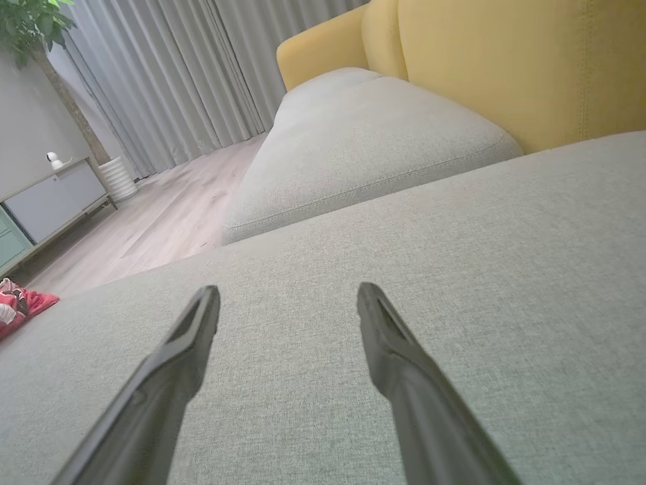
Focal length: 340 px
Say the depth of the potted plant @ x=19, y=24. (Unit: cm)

238.1cm from the camera.

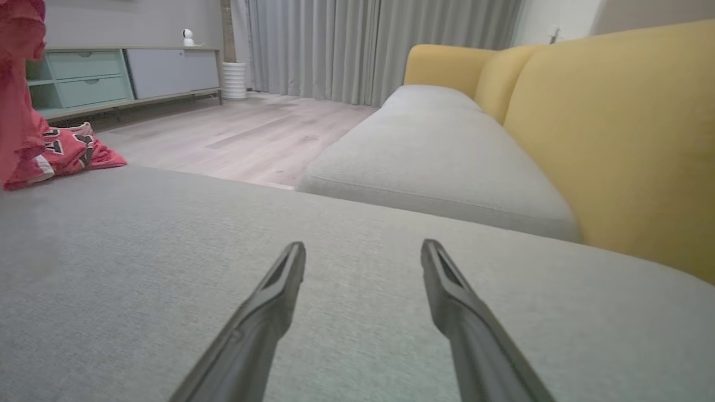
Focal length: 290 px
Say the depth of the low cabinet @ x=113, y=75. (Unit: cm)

189.3cm from the camera.

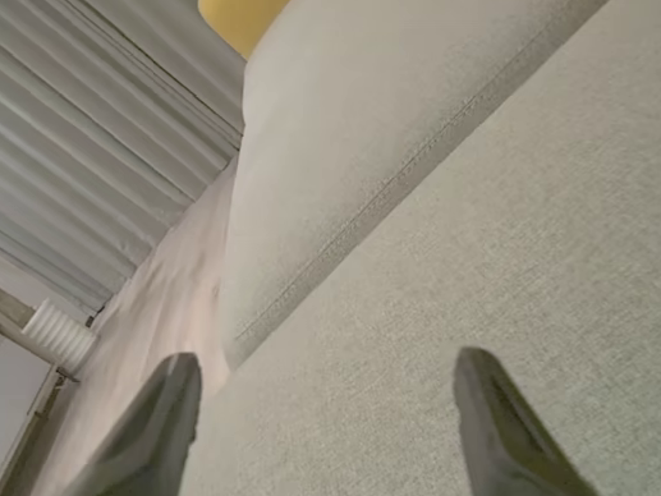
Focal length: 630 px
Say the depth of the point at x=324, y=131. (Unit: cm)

76.3cm from the camera.

